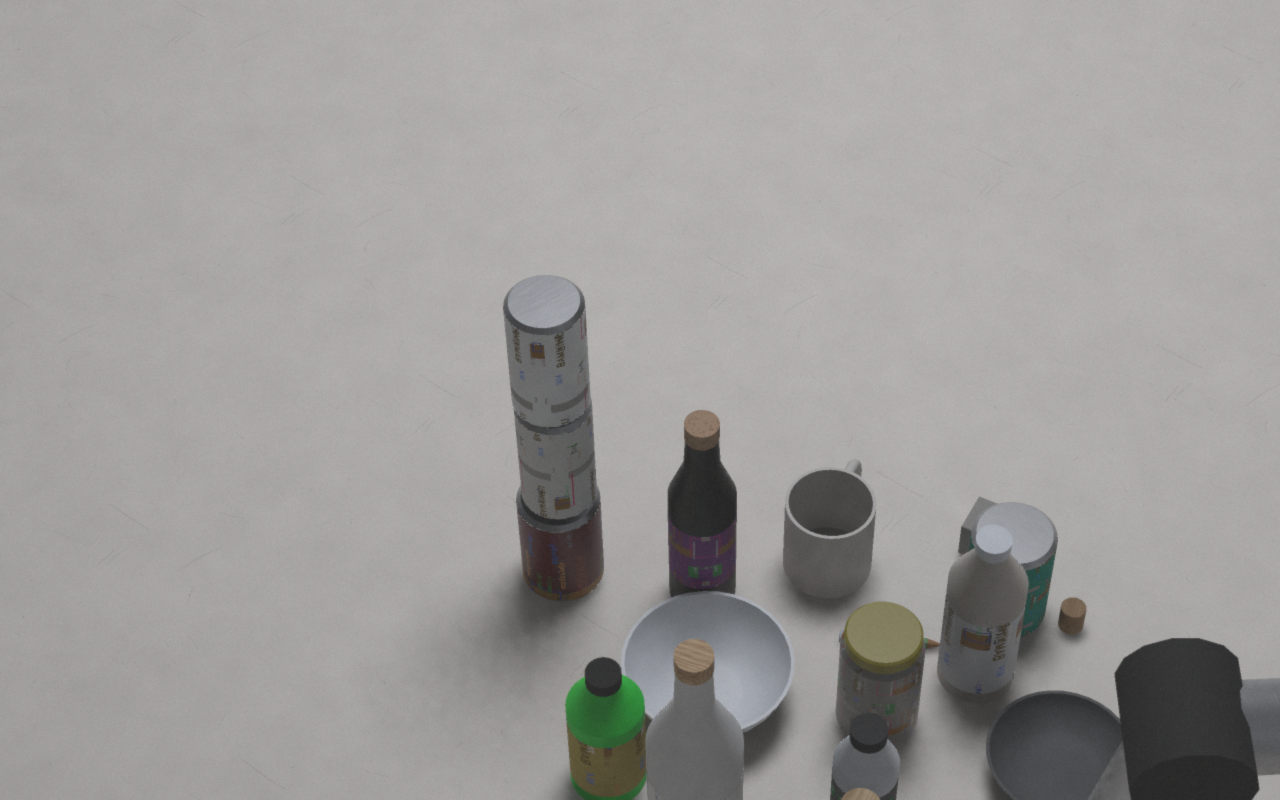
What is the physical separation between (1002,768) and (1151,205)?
71.4 centimetres

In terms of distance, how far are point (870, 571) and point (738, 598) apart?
0.480 ft

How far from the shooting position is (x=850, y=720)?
6.880 ft

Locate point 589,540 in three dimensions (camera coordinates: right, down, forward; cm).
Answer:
(-4.4, 12.3, 216.9)

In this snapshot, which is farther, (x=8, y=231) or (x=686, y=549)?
(x=8, y=231)

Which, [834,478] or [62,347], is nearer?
[834,478]

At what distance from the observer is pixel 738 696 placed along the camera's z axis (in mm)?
2148

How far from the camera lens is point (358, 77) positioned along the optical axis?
2.687 meters

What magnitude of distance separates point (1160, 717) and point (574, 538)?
27.71 inches

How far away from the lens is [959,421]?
2.351m

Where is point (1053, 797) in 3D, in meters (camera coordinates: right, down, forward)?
(0.347, 0.334, 2.075)

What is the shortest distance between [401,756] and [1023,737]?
533 mm

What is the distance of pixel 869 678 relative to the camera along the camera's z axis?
203.6 cm

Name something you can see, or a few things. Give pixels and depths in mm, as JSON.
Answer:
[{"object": "bowl", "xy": [1052, 745], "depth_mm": 2109}]

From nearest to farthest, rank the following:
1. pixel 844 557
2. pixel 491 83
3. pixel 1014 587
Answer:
pixel 1014 587, pixel 844 557, pixel 491 83

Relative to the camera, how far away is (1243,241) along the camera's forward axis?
2.497 m

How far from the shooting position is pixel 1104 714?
6.895ft

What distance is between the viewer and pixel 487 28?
273.5 cm
